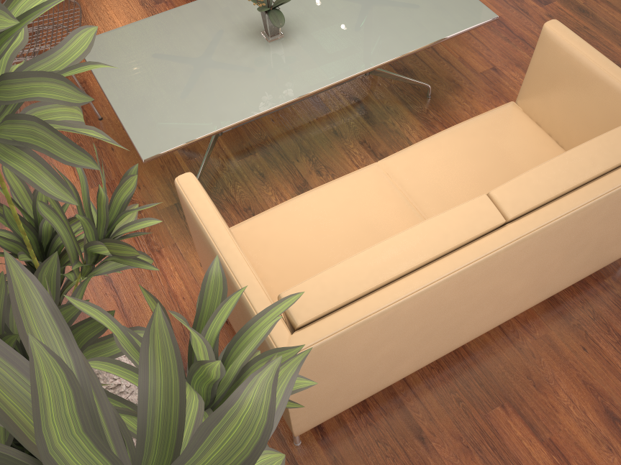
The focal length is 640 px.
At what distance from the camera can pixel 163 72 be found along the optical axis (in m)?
3.06

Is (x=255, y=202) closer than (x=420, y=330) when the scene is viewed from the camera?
No

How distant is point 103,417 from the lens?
0.69m

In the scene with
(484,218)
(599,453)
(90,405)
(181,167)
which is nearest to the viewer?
(90,405)

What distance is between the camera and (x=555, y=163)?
7.29 feet

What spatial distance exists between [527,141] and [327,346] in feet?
5.03

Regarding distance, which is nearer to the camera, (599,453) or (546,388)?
(599,453)

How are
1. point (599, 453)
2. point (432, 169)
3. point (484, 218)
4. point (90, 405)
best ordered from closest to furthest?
point (90, 405)
point (484, 218)
point (599, 453)
point (432, 169)

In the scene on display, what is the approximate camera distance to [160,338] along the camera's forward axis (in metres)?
0.82

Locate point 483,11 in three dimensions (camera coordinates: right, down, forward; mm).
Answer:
(859, -1088, 3229)

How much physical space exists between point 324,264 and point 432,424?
782mm

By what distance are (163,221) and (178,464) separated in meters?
2.69

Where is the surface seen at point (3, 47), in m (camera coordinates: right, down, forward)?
(-0.67, -0.40, 1.43)

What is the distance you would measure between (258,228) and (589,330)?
1.51 metres

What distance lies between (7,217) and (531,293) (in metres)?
1.88

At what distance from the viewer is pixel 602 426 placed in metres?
2.47

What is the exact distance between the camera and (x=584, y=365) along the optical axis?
104 inches

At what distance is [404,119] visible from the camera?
360cm

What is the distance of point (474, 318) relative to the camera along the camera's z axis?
2368 mm

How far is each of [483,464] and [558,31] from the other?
5.94 ft

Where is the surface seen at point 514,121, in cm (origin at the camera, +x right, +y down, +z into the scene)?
(94, -51, 295)

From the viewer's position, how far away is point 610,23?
4.04 meters

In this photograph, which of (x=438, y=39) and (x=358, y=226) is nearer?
(x=358, y=226)
